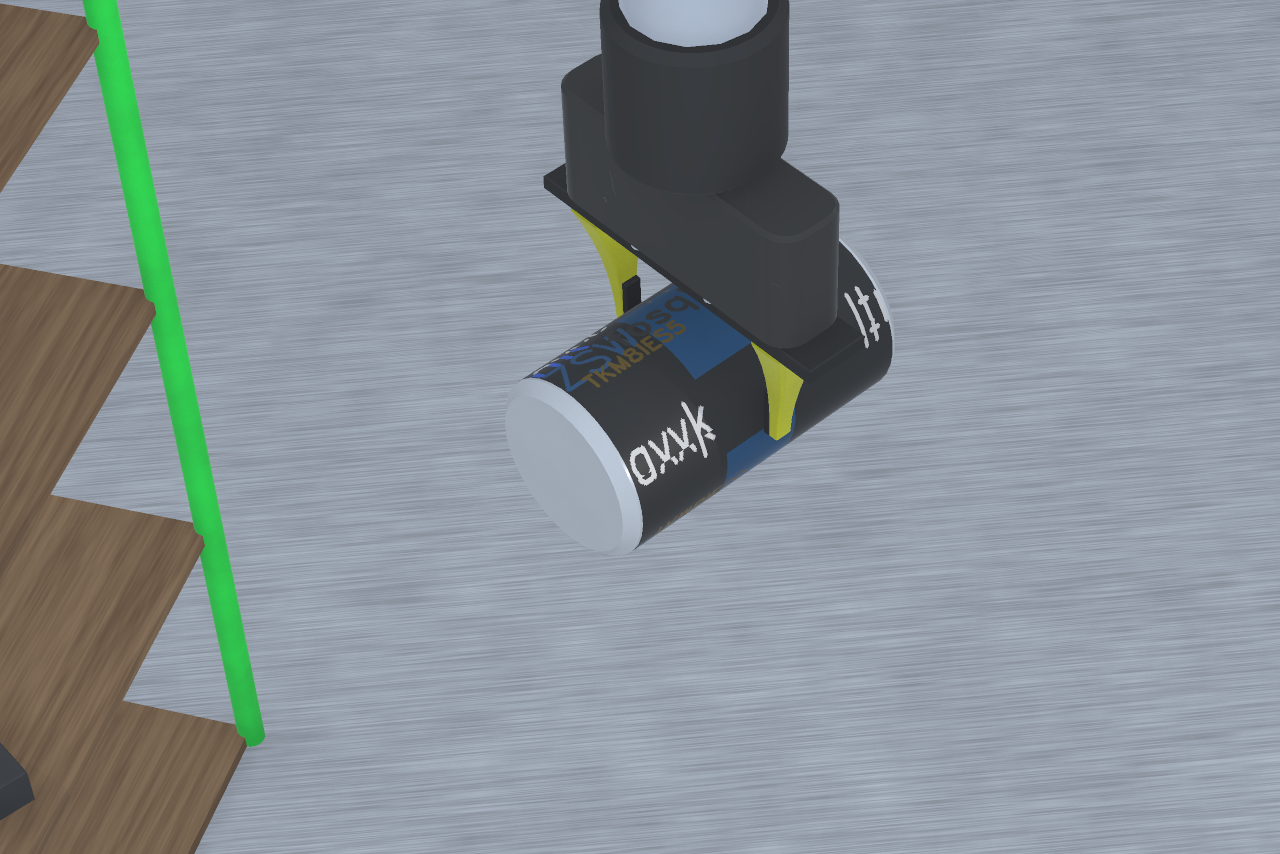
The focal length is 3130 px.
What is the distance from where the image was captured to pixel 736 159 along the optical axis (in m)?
0.933

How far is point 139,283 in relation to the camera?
7.761 feet

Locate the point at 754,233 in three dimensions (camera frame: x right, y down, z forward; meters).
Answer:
(0.034, -0.058, 0.935)

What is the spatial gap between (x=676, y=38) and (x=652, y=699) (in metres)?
1.187

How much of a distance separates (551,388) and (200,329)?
136.9cm

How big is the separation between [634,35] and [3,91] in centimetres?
75.7

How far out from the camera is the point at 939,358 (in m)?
2.271

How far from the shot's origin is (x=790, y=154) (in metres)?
2.438

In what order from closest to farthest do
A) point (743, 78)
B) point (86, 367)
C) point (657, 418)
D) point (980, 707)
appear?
point (743, 78)
point (657, 418)
point (86, 367)
point (980, 707)

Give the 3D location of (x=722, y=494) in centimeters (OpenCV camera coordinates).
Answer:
(5.8, 4.7, 218.4)

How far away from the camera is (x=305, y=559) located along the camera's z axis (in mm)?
2158

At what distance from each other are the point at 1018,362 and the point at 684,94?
137.8cm

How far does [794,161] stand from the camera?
243.2 cm

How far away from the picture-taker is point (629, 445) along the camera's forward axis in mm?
985

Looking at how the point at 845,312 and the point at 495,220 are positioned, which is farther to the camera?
the point at 495,220

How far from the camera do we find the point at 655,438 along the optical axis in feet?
3.245

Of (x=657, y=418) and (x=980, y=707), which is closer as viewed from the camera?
(x=657, y=418)
